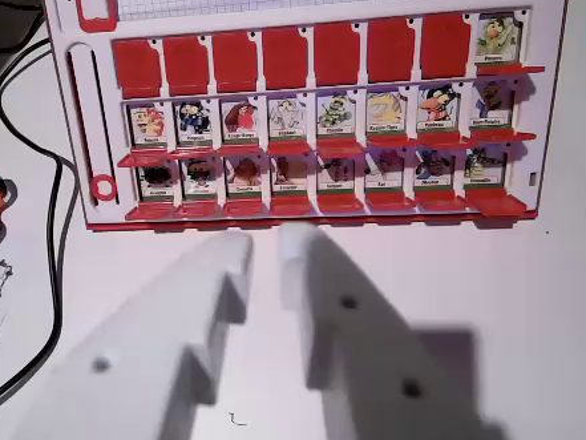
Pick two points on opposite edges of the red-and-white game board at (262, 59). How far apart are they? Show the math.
True size ~ 30.8 cm
Edges: (56, 59), (557, 59)
Size in the image = 557 - 56 = 501 px
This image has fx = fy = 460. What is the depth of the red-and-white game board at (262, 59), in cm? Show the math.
Distance = focal length * true size / size in the image = 460 * 30.8 / 501 = 28.3 cm
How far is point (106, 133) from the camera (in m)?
0.315
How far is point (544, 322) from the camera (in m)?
0.284
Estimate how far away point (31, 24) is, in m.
0.454
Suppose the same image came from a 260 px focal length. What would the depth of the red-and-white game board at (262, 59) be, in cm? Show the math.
Distance = focal length * true size / size in the image = 260 * 30.8 / 501 = 16.0 cm
